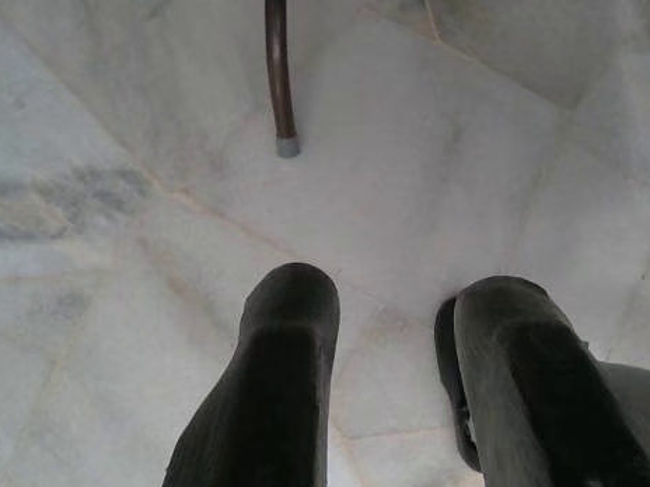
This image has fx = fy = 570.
Question: Camera-to-pixel (189, 437) range?
Answer: 7 centimeters

Question: I want to know how far pixel (430, 87) is from the camera.
Answer: 64 centimeters

Question: Based on this photo, what's the distance between pixel (189, 437) and pixel (555, 149)?
Answer: 62 centimeters

Question: distance camera pixel (607, 301)
Answer: 61 centimeters

Question: Depth of pixel (342, 213) from the viewer?
Answer: 65 centimeters

Question: the depth at pixel (345, 86)?
Answer: 65 centimeters

Question: Straight-line distance, pixel (342, 213) to pixel (607, 301)?
Answer: 30 centimeters

Question: depth of pixel (647, 147)
Answer: 61 centimeters

